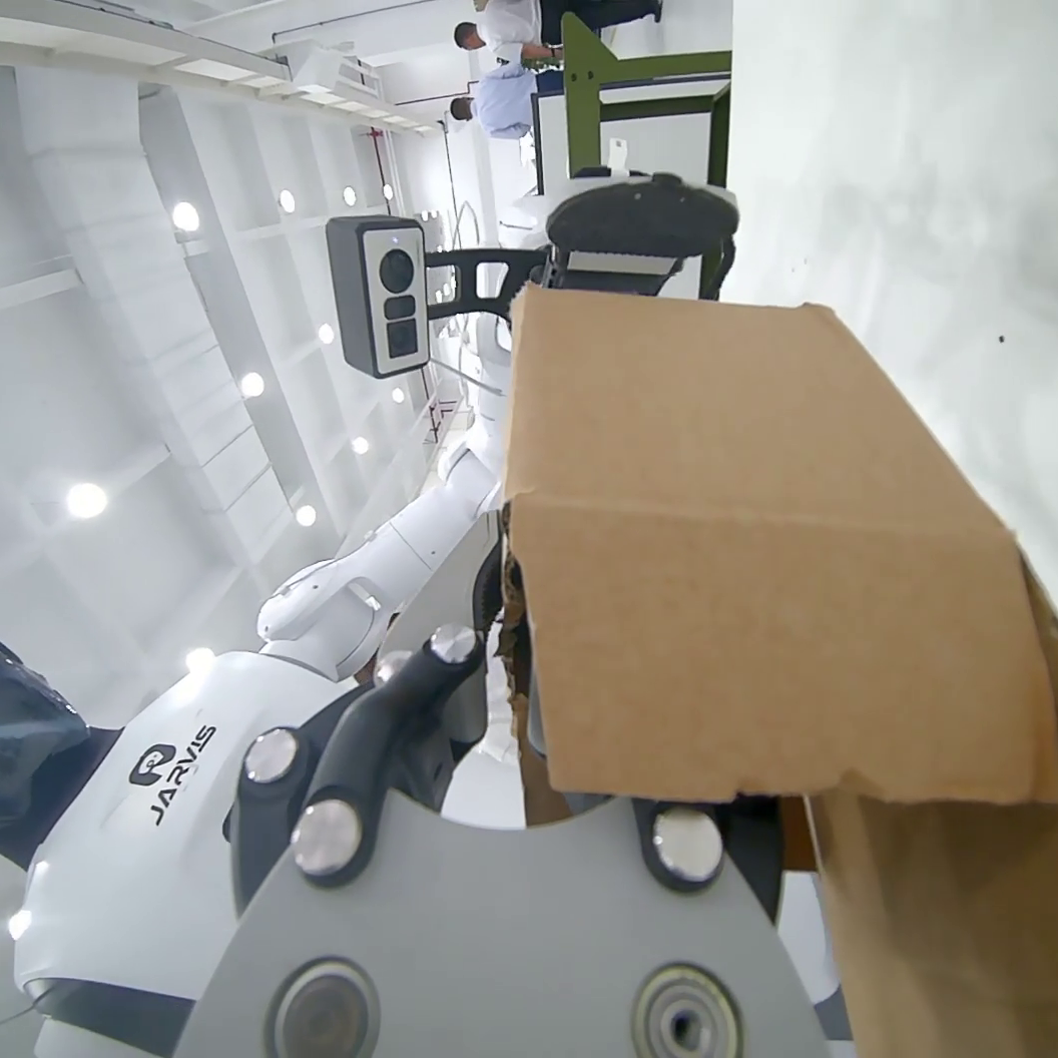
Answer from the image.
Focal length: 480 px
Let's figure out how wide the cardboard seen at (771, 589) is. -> 6.9 centimeters
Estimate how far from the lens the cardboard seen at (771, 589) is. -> 6.1 centimeters
